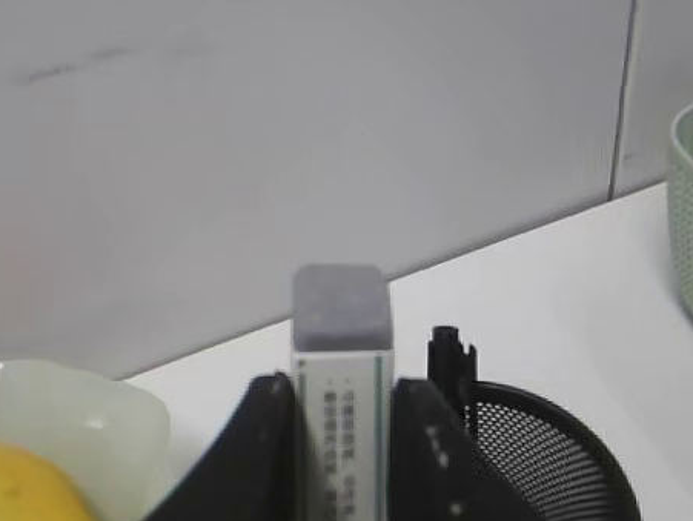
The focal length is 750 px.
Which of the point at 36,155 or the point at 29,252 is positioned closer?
the point at 36,155

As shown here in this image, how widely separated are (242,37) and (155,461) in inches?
6.53

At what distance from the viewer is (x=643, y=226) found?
0.414 m

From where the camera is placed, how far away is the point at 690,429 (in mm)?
320

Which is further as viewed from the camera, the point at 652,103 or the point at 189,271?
the point at 652,103

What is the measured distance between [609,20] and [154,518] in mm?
355

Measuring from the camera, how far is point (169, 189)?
1.078 ft

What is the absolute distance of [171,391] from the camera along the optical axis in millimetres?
365

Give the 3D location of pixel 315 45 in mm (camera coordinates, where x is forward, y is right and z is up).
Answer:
(316, -13, 91)

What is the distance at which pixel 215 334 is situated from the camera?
38.5 centimetres

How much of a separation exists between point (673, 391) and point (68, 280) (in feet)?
0.882

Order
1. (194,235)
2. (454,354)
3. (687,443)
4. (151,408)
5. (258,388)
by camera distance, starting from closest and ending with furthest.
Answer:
(258,388), (454,354), (151,408), (687,443), (194,235)

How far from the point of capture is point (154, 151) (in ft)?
1.034

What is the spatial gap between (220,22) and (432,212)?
6.15 inches

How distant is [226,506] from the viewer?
8.2 centimetres

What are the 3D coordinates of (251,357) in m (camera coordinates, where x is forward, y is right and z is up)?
(0.374, -0.047, -0.048)

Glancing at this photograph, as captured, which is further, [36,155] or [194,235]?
[194,235]

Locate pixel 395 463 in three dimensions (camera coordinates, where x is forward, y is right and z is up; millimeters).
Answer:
(107, 7, -28)

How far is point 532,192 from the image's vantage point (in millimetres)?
417

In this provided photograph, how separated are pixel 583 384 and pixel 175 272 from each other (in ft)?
0.630

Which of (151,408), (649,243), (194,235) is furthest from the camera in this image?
(649,243)

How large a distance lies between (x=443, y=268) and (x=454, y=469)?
320 mm

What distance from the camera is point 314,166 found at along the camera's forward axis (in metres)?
0.351
